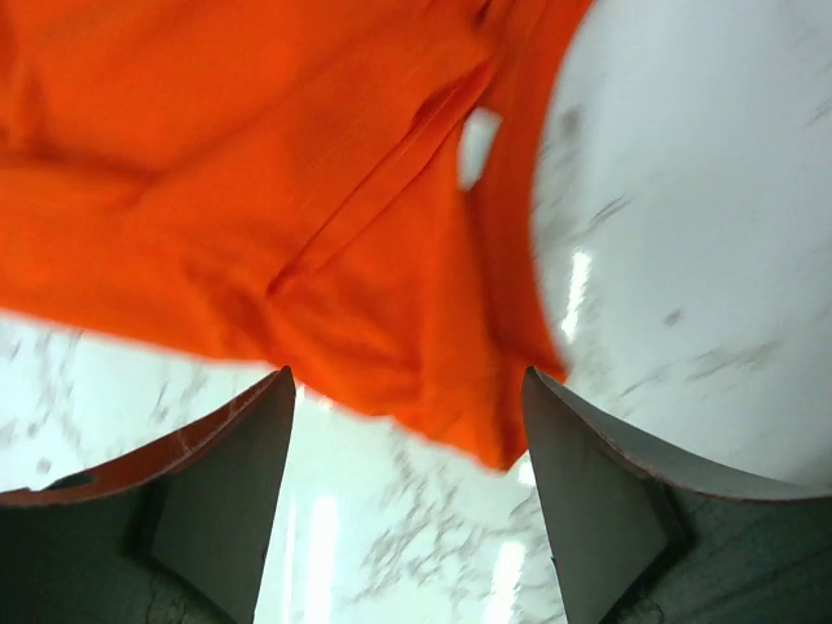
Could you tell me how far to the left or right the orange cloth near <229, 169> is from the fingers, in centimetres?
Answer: Left by 8.4 cm.
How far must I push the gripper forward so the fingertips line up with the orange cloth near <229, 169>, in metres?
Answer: Approximately 0.126 m.
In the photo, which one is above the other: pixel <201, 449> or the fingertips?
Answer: The fingertips.
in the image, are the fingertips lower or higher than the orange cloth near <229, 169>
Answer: Lower.
